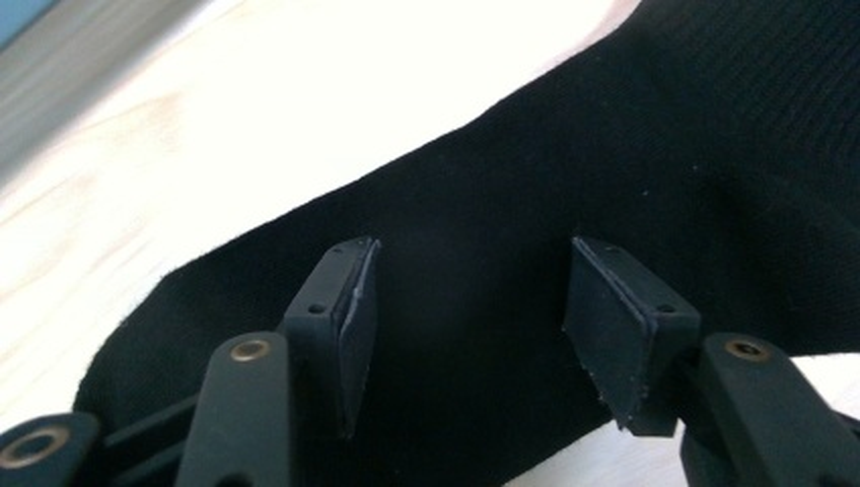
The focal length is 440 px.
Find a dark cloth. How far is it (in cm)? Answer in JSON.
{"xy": [672, 149], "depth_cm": 10.0}
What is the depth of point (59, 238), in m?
0.113
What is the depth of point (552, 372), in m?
0.096
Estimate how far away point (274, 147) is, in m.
0.115
